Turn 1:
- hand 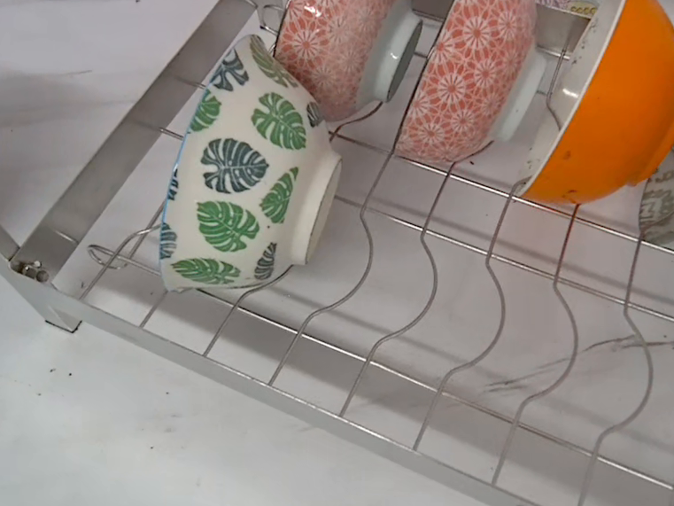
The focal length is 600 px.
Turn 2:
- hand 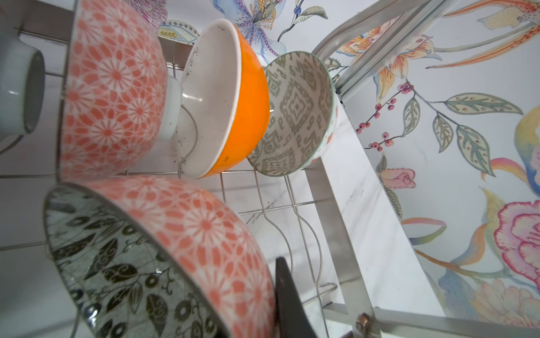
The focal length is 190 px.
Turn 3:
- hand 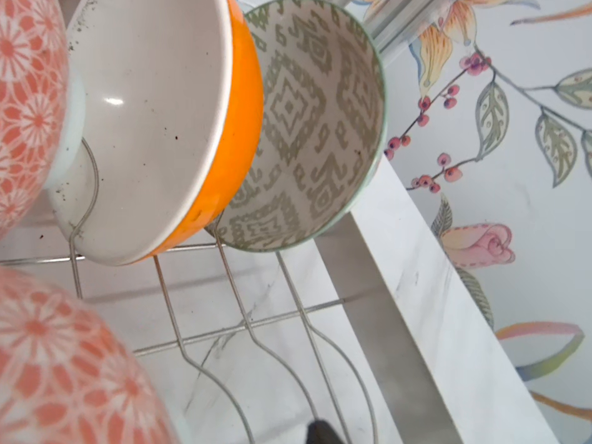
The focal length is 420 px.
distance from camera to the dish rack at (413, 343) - 22.8 cm
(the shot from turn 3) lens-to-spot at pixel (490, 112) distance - 50.2 cm
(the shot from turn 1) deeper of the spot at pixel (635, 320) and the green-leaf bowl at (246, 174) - The spot at pixel (635, 320)
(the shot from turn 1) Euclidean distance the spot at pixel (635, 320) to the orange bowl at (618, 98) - 13.3 cm
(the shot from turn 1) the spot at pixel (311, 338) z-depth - 34.4 cm
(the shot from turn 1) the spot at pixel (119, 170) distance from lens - 35.8 cm
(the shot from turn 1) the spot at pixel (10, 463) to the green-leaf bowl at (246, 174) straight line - 20.3 cm
